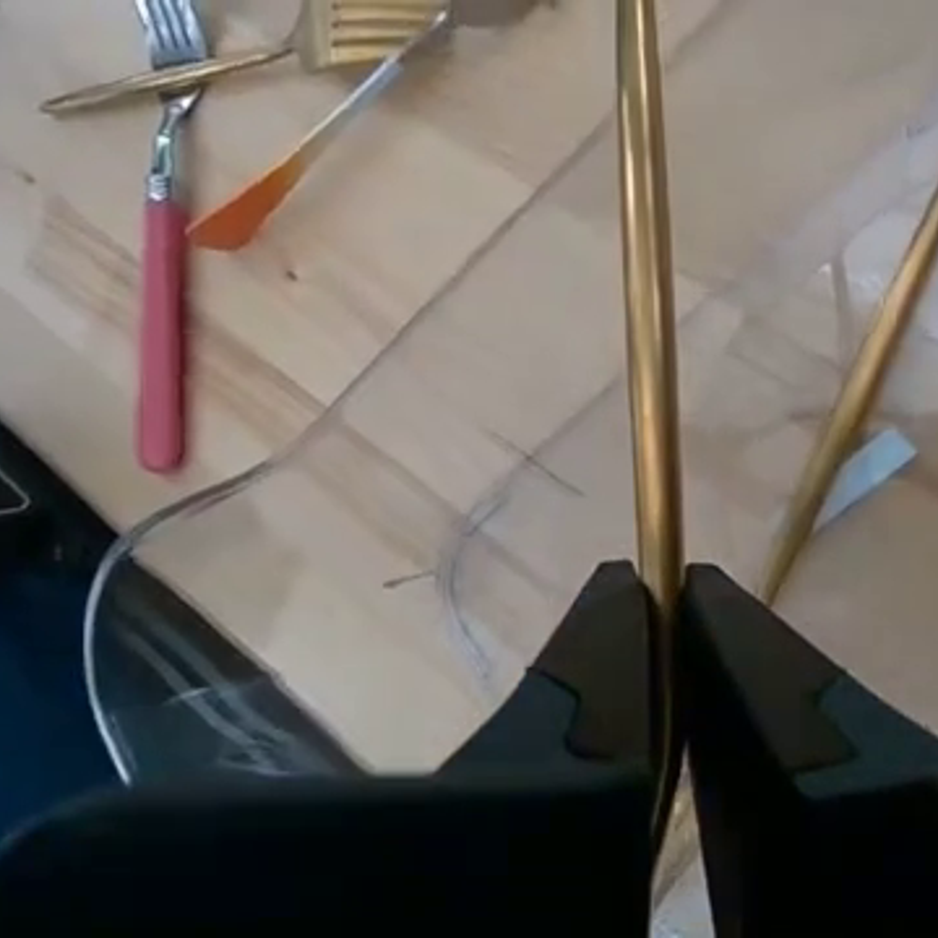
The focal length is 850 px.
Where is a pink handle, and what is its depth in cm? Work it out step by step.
Location: (160, 426)
Edges: (159, 472), (169, 202)
Span in the image = sqrt((169 - 159)**2 + (472 - 202)**2) = 270 px
Actual span ~ 9.6 cm
Distance = focal length * actual span / span in the image = 850 * 9.6 / 270 = 30.2 cm
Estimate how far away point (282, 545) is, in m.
0.293
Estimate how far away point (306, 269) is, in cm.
28.6
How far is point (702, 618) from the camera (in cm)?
8.6
